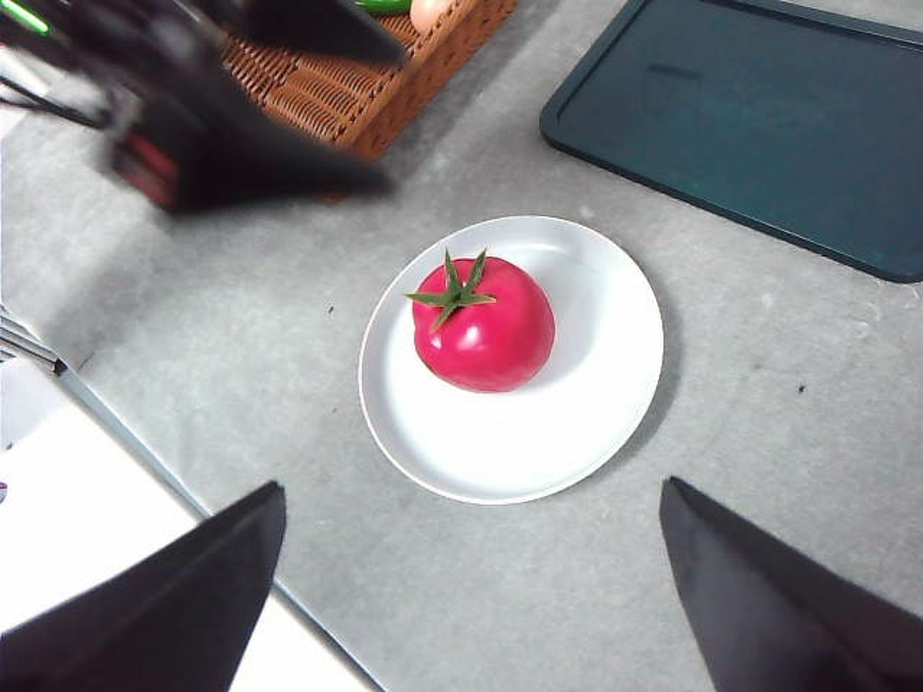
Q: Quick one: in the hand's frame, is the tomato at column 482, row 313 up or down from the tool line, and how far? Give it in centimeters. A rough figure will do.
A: Down 4cm.
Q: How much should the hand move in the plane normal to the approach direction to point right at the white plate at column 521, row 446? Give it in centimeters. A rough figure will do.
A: Right 3cm; down 12cm.
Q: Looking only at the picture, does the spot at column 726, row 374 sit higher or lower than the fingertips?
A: Higher.
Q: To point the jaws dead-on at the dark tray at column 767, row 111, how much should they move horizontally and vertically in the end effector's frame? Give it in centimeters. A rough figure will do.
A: Right 19cm; up 6cm.
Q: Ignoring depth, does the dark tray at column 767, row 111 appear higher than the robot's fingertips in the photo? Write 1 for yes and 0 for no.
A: 1.
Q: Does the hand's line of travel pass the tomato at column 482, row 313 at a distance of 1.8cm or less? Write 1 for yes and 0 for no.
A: 0
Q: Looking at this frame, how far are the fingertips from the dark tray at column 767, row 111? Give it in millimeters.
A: Roughly 387mm.
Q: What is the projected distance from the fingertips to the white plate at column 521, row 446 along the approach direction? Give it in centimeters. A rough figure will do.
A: Roughly 22cm.
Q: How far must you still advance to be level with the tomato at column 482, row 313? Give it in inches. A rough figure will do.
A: Roughly 9in.
